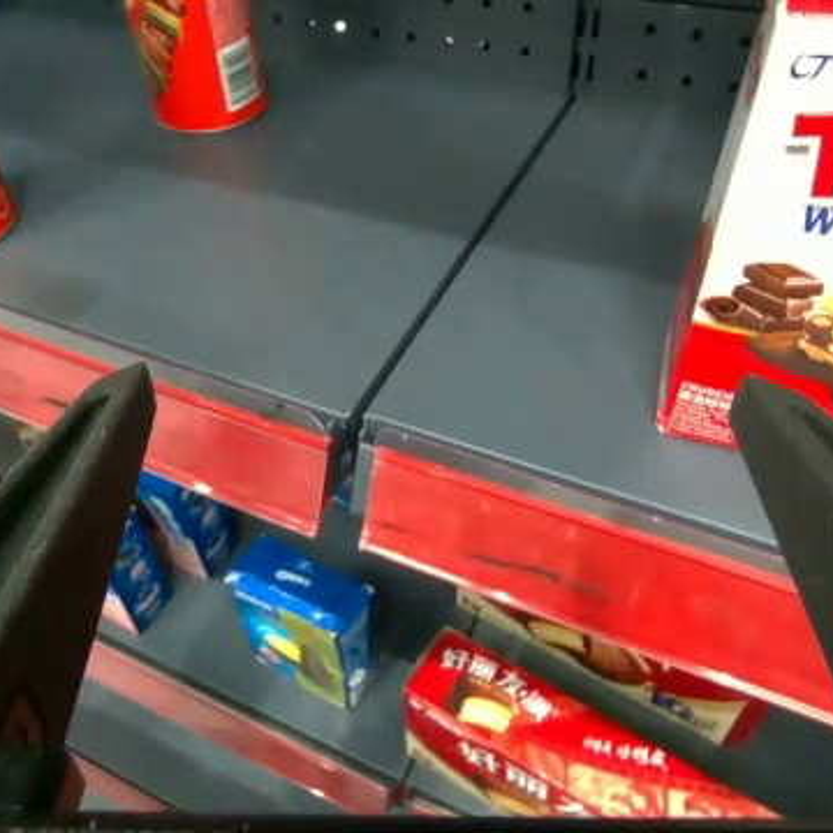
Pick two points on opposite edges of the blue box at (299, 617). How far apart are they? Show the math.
Physical size ≈ 13.2 cm
Opposite edges: (226, 579), (371, 656)
Apparent size = √((371 − 226)² + (656 − 579)²) = 164 px
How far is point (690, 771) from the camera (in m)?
0.489
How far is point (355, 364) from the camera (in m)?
0.305
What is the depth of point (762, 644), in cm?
23.6
